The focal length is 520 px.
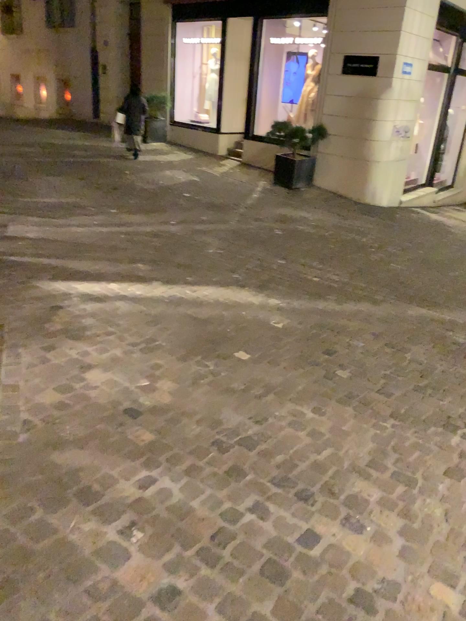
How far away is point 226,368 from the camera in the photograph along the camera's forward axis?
2.97 m

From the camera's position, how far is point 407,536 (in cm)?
188

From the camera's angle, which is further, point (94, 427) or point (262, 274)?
point (262, 274)

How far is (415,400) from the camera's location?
9.64 feet

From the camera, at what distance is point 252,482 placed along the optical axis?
2045 millimetres

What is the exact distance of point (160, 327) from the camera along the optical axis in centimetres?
339

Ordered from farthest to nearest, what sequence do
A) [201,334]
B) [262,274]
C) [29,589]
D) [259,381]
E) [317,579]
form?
1. [262,274]
2. [201,334]
3. [259,381]
4. [317,579]
5. [29,589]

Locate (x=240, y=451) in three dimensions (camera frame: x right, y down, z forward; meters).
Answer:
(0.04, 0.64, 2.23)

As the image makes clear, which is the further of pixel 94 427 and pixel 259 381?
pixel 259 381

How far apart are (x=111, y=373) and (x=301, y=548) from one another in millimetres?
1389

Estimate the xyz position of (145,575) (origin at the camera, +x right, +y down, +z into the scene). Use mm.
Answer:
(-261, 819, 1559)

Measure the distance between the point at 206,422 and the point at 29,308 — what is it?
64.9 inches

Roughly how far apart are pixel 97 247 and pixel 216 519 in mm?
3484

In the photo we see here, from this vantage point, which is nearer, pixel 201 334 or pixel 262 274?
pixel 201 334

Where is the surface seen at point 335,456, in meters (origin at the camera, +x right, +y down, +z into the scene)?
(0.46, 0.68, 2.29)

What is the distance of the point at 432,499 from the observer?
6.89 feet

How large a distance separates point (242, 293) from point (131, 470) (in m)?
2.41

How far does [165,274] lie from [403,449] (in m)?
2.61

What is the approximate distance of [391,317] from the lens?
4.23 metres

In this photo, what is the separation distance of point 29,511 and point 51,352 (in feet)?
4.13

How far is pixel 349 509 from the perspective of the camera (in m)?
1.97

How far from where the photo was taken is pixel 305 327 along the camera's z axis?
3773mm

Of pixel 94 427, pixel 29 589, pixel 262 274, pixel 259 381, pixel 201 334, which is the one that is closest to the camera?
pixel 29 589
